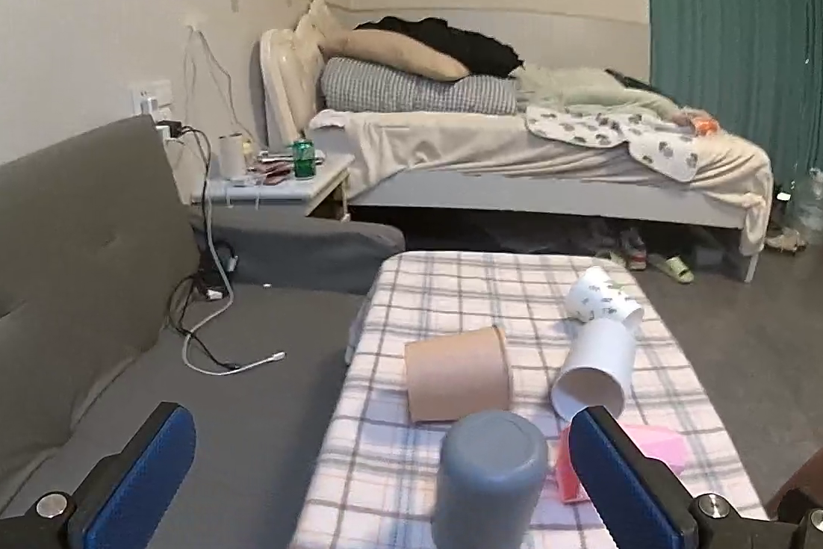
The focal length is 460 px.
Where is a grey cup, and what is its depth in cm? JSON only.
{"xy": [489, 489], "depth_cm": 23.7}
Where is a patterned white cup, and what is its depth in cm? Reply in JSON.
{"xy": [603, 293], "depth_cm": 50.0}
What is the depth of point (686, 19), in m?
2.350
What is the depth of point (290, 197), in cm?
125.6
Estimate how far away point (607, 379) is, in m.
0.377
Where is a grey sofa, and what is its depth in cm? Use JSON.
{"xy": [25, 335], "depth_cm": 58.1}
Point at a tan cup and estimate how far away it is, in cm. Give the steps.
Location: (458, 383)
Endpoints: (404, 385), (508, 368)
Size in the image = √((508 - 404)² + (385 - 368)²) = 105 px
True size ≈ 8.9 cm
Depth = focal length × true size / size in the image = 460 × 8.9 / 105 = 39.0 cm
